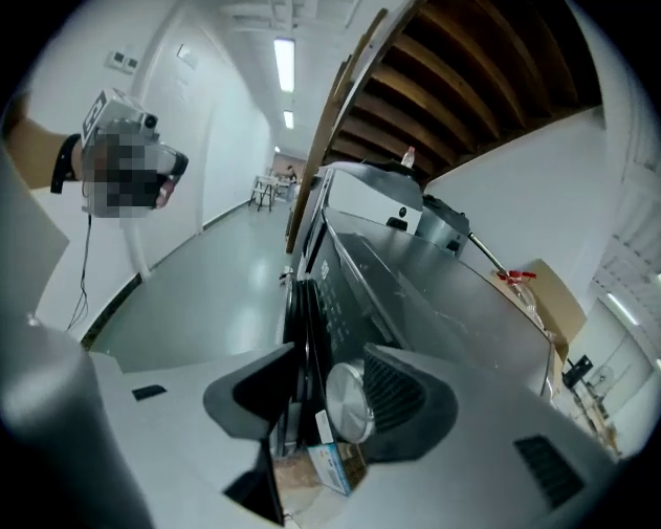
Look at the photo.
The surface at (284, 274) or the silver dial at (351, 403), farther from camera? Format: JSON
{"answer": "surface at (284, 274)"}
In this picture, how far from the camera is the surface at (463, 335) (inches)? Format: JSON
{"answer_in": 4.3}
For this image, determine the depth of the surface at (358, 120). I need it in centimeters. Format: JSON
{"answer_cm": 109.8}
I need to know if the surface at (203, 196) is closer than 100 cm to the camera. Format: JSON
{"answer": false}
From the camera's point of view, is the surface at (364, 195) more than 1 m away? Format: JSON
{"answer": false}
